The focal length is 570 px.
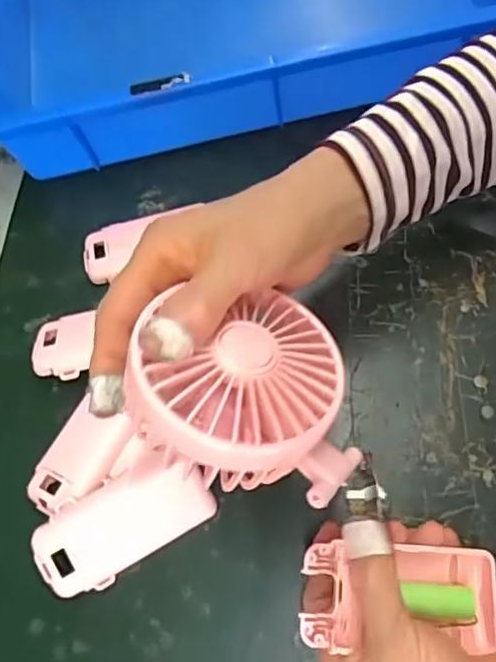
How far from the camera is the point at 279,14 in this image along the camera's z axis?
616 millimetres

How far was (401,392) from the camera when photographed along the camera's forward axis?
0.36 meters

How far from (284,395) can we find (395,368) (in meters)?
0.16

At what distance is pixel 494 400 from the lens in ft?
1.15

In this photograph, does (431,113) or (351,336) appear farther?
(351,336)

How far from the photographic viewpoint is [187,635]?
1.102 feet

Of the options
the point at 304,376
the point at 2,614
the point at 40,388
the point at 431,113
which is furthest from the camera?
the point at 40,388

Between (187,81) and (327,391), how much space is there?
0.26 metres

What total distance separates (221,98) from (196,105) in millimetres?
19

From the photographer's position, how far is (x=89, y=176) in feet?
1.51

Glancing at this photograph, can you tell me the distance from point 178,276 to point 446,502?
8.25 inches

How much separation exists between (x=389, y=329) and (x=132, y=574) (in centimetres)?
21.2

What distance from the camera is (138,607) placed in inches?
13.53

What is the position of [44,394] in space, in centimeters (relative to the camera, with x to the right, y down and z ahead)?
(-13.3, 4.0, 40.0)

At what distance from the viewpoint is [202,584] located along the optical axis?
1.121ft

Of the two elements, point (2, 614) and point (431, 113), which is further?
point (2, 614)

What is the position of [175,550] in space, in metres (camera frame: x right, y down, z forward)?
(-0.040, 0.123, 0.349)

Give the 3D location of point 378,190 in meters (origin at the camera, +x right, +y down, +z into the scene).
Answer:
(0.066, -0.071, 0.273)

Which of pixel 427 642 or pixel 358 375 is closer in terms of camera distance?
pixel 427 642

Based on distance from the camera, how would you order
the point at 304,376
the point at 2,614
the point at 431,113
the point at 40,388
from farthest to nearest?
the point at 40,388, the point at 2,614, the point at 431,113, the point at 304,376

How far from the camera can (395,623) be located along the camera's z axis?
0.24 meters

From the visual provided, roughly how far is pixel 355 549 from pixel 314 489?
62 mm

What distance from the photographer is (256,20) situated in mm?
625
